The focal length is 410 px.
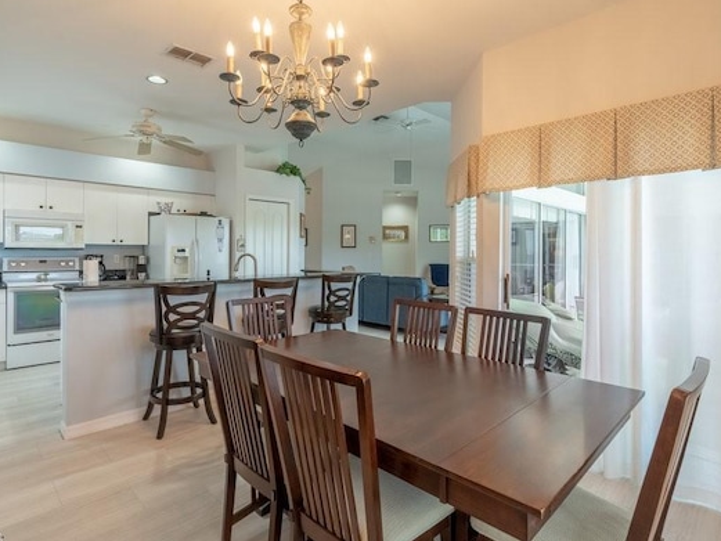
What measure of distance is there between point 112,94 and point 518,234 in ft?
12.2

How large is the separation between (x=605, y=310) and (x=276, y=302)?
198 cm

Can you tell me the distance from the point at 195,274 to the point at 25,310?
1.78 metres

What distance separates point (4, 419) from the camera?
3109mm

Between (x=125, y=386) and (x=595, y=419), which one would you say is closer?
(x=595, y=419)

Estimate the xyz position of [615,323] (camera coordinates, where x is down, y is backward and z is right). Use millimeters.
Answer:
(304, -2458, 1483)

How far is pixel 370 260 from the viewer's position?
8842mm

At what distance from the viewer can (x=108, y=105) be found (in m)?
3.95

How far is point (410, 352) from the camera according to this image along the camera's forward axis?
7.51ft

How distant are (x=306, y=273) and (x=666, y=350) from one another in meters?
3.48

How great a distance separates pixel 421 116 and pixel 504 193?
179 inches

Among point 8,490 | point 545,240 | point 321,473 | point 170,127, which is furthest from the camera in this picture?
point 170,127

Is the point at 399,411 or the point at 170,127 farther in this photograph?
the point at 170,127

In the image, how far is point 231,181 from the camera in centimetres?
560

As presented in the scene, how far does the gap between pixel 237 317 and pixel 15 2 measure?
100 inches

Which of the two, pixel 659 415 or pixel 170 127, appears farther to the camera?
pixel 170 127

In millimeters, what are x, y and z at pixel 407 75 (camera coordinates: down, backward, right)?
(-1572, -3296, 375)

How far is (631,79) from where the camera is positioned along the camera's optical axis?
232 centimetres

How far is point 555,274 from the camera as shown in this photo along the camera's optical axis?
2.93 m

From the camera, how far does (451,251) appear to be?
12.6ft

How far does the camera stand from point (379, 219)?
29.5ft

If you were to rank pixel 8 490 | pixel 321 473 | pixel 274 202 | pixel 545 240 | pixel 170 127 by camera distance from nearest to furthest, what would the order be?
pixel 321 473
pixel 8 490
pixel 545 240
pixel 170 127
pixel 274 202

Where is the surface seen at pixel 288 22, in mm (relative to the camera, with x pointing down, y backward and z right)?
(-1556, -2544, -454)
